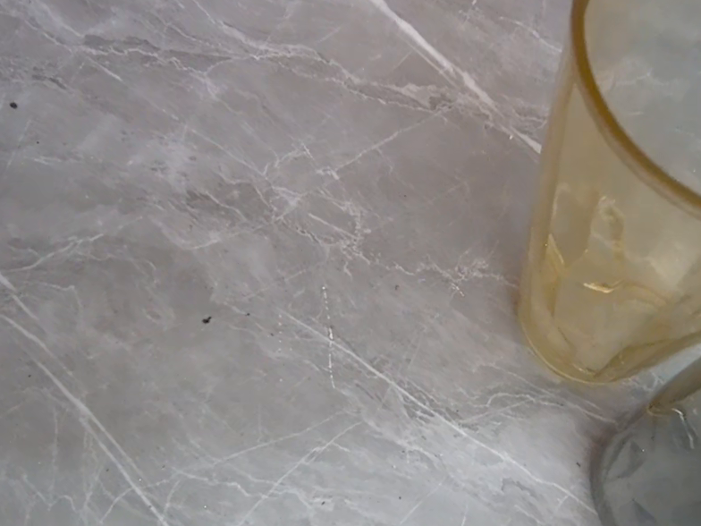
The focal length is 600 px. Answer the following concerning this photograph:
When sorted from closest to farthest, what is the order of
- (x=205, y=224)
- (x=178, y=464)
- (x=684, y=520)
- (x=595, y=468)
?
(x=684, y=520) → (x=595, y=468) → (x=178, y=464) → (x=205, y=224)

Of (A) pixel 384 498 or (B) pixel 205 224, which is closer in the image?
(A) pixel 384 498

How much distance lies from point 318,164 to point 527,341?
11.6cm

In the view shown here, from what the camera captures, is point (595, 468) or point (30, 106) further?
point (30, 106)

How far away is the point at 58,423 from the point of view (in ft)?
0.808

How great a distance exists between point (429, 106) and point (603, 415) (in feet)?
0.489

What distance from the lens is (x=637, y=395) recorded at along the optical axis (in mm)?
230

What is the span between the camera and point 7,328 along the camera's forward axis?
0.262 m

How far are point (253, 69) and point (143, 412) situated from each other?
0.149 meters

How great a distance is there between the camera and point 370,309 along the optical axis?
25.2 centimetres

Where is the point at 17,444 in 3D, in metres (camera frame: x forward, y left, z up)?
(0.245, 0.126, -0.067)

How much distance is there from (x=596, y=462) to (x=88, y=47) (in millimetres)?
277

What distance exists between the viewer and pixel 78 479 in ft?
0.781

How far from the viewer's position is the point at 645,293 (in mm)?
133

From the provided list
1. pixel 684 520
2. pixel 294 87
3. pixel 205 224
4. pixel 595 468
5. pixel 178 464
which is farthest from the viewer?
pixel 294 87

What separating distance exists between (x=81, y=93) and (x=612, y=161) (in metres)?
0.251

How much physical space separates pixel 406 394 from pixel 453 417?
2.1cm

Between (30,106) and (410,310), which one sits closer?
(410,310)

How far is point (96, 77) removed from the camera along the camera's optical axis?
29.9cm

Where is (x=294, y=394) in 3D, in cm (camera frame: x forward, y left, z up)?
(24.3, 2.1, -5.0)

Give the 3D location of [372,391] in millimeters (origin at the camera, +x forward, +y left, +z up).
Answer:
(240, -10, -49)

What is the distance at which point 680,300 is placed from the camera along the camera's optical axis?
128 millimetres

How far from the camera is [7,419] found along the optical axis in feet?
0.816
